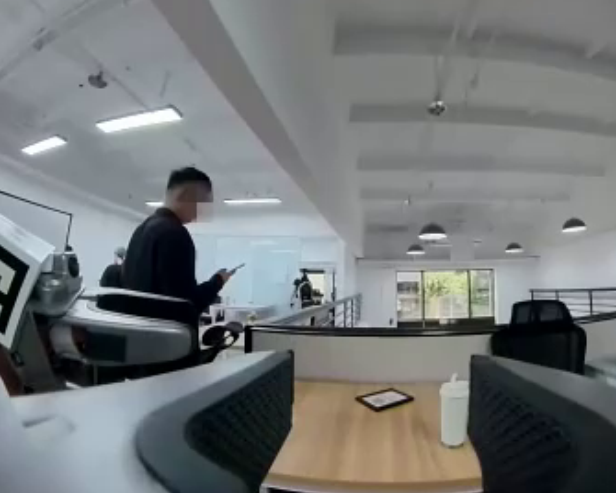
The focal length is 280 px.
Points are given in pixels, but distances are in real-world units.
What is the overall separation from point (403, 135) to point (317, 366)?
153.44 inches

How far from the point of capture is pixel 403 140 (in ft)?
13.893

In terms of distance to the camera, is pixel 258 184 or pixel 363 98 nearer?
pixel 363 98

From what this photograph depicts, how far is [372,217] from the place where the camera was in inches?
267.32

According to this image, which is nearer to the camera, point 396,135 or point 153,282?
point 153,282

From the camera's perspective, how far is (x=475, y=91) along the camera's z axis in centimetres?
291.3

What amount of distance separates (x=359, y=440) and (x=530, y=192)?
7023 millimetres

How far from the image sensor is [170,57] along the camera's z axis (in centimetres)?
266.2

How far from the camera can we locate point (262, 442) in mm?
81

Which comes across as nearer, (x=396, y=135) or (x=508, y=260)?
(x=396, y=135)

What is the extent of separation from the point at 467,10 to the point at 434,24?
0.363 metres

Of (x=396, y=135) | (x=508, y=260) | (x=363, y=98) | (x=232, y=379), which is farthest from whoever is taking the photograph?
(x=508, y=260)

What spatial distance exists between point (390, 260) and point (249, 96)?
5937 mm

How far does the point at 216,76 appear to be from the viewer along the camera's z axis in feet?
4.066

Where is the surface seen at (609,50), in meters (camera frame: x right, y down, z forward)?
(3.254, -2.227, 1.469)

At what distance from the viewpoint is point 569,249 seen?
198.15 inches

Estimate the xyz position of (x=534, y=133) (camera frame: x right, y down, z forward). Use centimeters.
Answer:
(367.3, -188.1, 335.9)

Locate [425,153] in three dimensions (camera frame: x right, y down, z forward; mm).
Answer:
(2124, -1725, 4588)

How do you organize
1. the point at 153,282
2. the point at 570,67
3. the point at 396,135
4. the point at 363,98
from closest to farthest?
the point at 153,282, the point at 570,67, the point at 363,98, the point at 396,135

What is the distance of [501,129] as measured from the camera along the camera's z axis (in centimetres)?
349.0

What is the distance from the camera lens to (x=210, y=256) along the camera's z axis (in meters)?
6.402

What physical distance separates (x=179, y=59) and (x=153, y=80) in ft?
1.865

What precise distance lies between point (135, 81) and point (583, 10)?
5050mm
